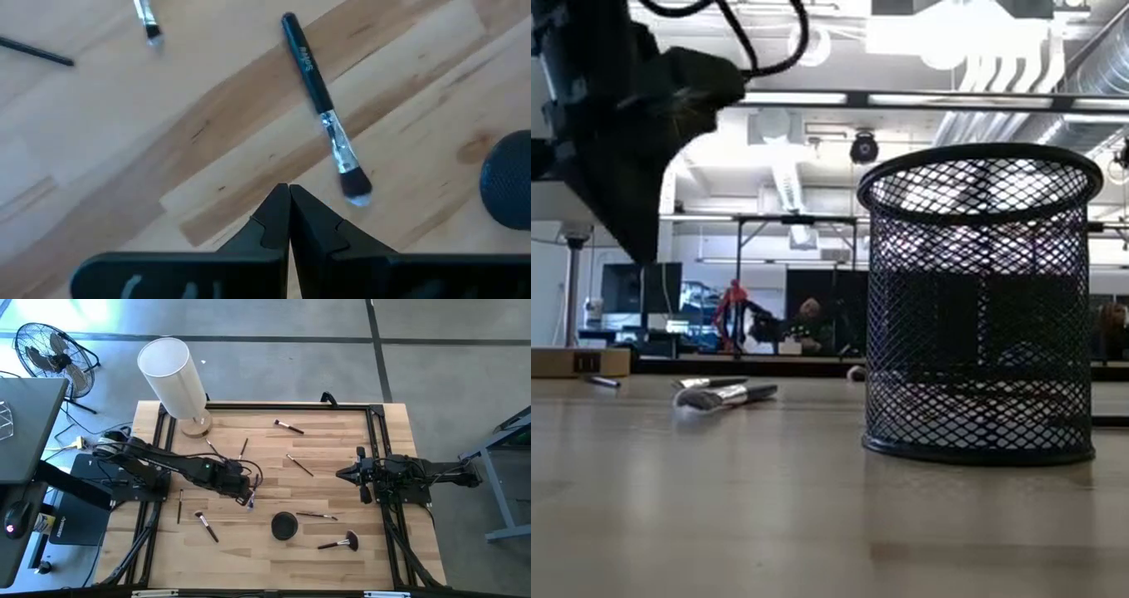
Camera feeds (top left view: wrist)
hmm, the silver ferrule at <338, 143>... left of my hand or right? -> right
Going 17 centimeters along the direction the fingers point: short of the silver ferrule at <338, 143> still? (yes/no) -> no
